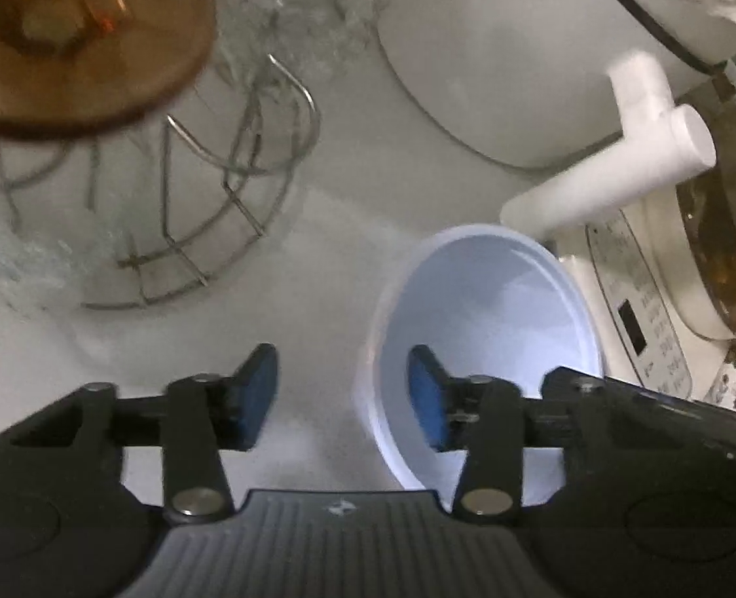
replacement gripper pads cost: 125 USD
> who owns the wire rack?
Can't tell from the photo.
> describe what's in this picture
An open black gripper with blue pads hovers over a pale surface with a light-coloured bowl-like container, a wire rack, a white appliance with a control panel, a white tube-shaped piece and an amber object at the top left.
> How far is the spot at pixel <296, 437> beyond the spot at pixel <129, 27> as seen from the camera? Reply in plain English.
That's about 0.130 m.
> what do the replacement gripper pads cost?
125 USD
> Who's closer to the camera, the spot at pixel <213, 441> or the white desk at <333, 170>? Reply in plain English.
That would be the spot at pixel <213, 441>.
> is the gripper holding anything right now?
No, the jaws are open and empty.
